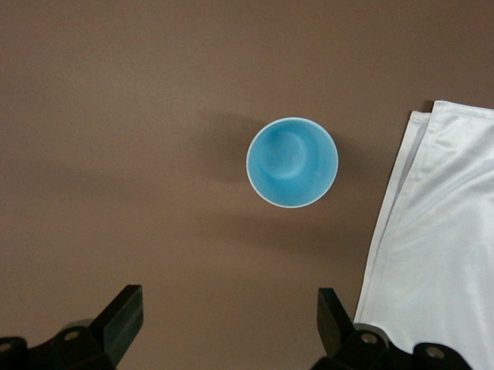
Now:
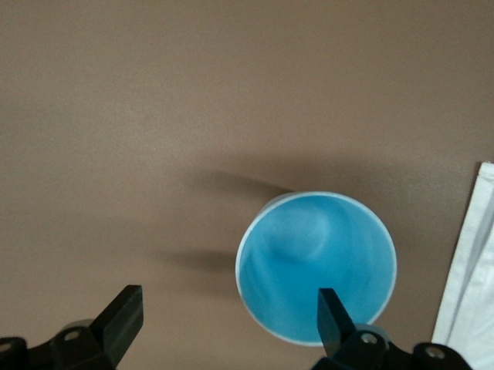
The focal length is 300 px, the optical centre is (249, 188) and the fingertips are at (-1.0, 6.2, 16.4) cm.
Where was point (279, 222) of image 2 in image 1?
[273, 148]
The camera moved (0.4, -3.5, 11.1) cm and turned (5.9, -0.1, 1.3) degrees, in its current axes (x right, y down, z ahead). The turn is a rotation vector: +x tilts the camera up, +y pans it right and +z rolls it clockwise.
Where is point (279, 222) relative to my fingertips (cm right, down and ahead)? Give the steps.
Same point in image 1: (273, 148)
Lens distortion: small
With the camera's turn undone = (273, 148) rotated by (-5.9, 0.1, -1.3) degrees = (273, 179)
Shift in y = 179 - 222 = -43 px
Pixels from centre = 179 - 188 = -9 px
Depth = (focal length * move down - pixels from centre * move ahead) / shift = (300 * (-3.5) - (-9) * 11.1) / (-43) = (-1050 - (-99.9)) / (-43) = -950.1 / (-43) = 22.1 cm
Right of the camera = (x - centre x) * depth / focal length = (279 - 249) * 22.1 / 300 = 2.2 cm
Down from the camera = (y - centre y) * depth / focal length = (222 - 188) * 22.1 / 300 = 2.5 cm
Offset = (right, down, depth) - fingertips = (2.2, 2.5, 22.1) - (-1.0, 6.2, 16.4) = (3.2, -3.7, 5.7) cm
Between the fingers? no
